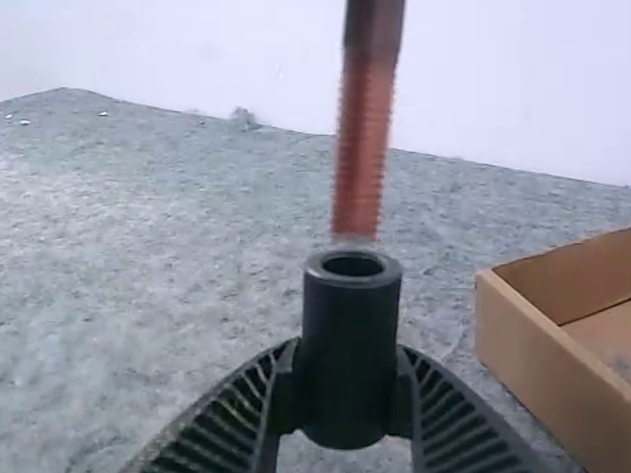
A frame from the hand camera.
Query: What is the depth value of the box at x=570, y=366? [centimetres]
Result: 19.4 centimetres.
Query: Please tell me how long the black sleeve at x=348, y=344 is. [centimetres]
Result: 4.1 centimetres.
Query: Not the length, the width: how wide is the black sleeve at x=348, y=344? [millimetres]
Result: 21 millimetres.
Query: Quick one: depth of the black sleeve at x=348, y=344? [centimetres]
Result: 11.4 centimetres.
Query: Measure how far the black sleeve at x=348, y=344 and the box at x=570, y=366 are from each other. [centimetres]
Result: 10.8 centimetres.
